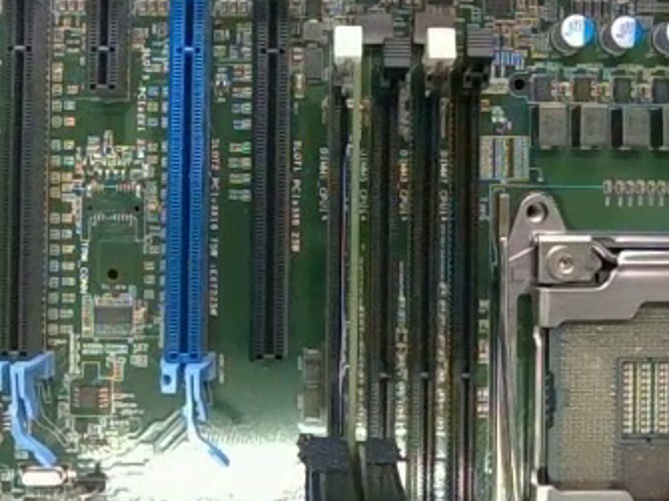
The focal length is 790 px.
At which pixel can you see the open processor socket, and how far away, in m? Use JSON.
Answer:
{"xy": [656, 384], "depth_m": 0.205}

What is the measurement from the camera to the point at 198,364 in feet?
0.633

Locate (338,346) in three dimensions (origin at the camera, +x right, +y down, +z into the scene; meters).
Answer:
(0.001, 0.024, 0.204)

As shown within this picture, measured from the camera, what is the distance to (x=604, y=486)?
0.206 m

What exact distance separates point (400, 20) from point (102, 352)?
0.374ft

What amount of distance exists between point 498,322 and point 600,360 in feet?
0.089

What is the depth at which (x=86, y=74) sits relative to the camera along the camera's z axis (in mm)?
196

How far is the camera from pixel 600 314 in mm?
199

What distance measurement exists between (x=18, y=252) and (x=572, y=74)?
0.148m

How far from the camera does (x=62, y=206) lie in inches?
7.81

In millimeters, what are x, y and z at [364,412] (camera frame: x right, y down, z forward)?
(7, 40, 205)

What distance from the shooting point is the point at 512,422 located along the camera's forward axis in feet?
0.674

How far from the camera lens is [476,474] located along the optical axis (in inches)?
8.14

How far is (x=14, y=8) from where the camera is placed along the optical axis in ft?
0.630

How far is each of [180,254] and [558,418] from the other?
103 millimetres
